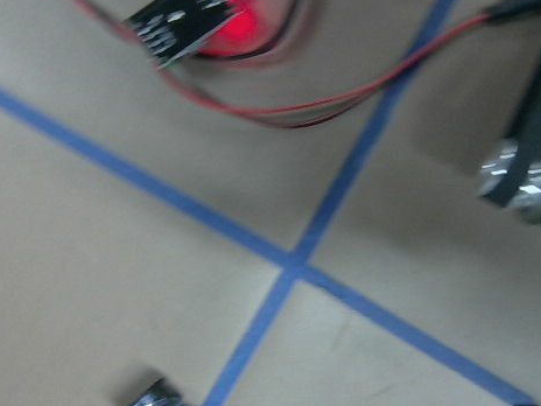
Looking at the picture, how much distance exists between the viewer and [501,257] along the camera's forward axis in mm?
282

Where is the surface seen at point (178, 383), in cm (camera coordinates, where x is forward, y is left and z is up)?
(30.5, 5.2, -10.2)

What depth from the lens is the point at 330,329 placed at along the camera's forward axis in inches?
11.58

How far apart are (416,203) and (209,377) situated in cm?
15.0

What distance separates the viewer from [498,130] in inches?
11.02

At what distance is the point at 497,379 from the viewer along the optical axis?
0.28 meters

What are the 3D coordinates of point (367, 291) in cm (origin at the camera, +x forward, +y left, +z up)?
(29.1, -5.3, -4.8)

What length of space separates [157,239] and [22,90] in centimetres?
11.0

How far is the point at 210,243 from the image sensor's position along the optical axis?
0.30 metres

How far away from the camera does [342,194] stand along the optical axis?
0.953 ft

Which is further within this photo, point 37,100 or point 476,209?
point 37,100

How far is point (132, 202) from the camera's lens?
30.3cm

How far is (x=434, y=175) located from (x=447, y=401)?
12.5 centimetres

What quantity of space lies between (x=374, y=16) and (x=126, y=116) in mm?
143

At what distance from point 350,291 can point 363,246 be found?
25 mm

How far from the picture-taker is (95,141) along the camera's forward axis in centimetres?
30.4

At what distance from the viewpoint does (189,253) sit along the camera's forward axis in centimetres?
30.1

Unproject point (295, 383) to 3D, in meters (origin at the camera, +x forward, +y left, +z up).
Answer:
(0.298, -0.014, -0.101)

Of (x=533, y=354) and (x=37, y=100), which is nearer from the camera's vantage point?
(x=533, y=354)

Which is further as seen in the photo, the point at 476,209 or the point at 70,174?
the point at 70,174

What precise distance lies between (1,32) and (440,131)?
0.799ft
